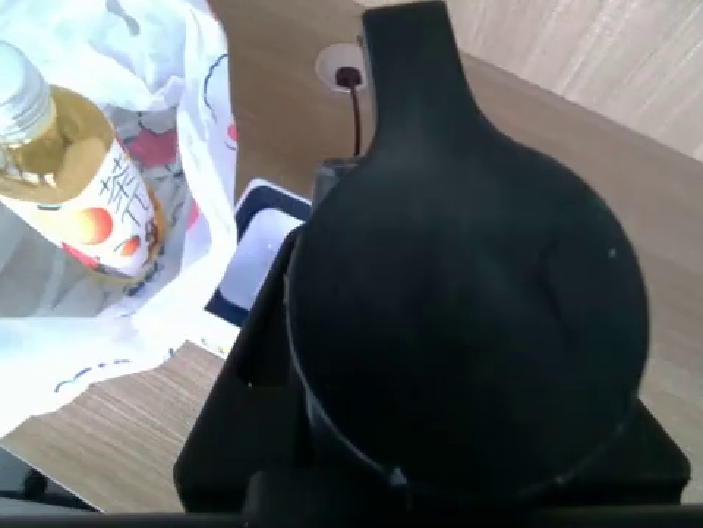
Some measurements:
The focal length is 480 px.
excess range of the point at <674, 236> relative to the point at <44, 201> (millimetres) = 187
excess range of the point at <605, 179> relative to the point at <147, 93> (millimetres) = 69
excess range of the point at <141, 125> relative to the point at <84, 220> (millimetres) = 127
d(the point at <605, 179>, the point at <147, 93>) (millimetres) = 407
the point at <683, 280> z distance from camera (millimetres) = 417
